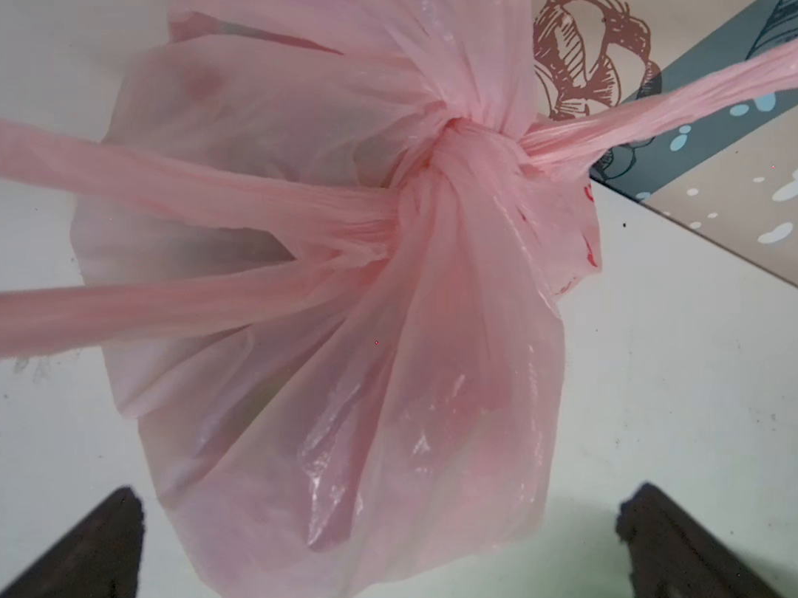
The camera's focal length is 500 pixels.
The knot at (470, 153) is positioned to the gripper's right.
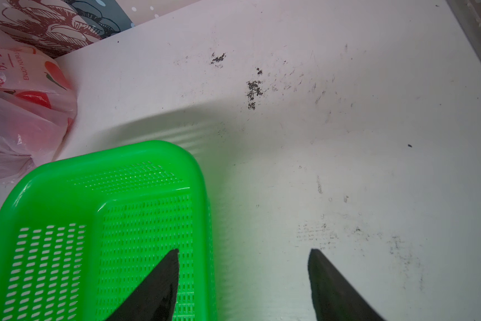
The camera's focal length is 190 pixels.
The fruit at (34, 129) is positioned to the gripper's left.
